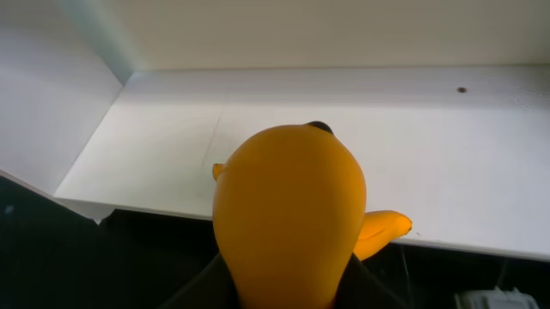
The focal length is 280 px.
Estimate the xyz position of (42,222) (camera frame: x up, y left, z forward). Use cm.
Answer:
(-9.4, 31.4, 38.3)

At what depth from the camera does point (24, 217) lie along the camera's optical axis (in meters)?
0.393

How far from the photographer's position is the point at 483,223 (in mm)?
204

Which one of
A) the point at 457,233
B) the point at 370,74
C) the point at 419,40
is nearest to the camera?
the point at 457,233

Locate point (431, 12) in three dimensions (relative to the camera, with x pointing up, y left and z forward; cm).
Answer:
(12.9, -14.7, 24.9)

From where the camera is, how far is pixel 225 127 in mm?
297

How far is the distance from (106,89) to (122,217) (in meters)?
0.166

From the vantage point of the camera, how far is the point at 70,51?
306 millimetres

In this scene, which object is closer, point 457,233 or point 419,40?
point 457,233

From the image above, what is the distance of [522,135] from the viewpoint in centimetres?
23.5

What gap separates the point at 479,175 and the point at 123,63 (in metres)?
0.412

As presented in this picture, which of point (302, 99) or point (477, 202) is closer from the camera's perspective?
point (477, 202)

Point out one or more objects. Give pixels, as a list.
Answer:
- orange toy [288, 214]

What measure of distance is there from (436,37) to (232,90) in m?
0.217

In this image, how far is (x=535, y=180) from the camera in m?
0.214

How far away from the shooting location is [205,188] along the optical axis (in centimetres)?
26.1

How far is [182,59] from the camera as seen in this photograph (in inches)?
13.74

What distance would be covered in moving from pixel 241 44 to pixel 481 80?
0.816ft
